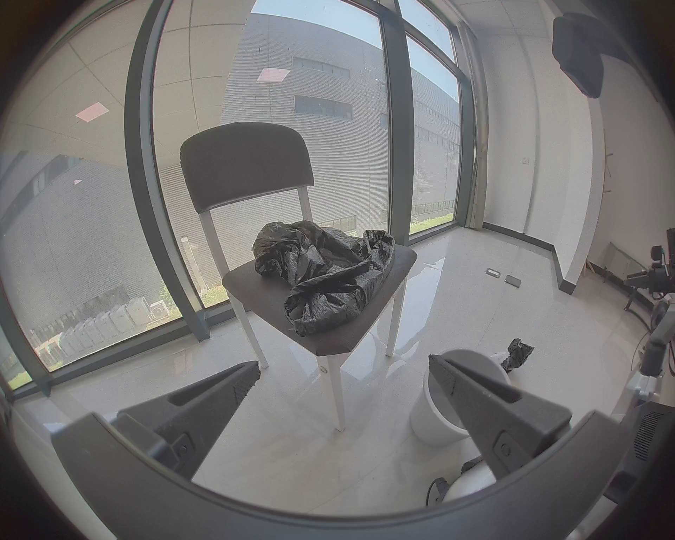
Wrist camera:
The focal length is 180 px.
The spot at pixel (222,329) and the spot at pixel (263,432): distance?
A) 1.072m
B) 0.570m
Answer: B) 0.570m
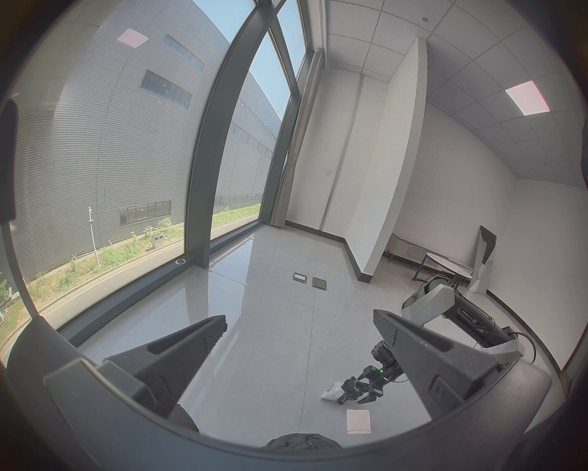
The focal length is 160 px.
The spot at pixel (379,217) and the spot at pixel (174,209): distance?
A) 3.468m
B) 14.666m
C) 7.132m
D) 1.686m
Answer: D) 1.686m
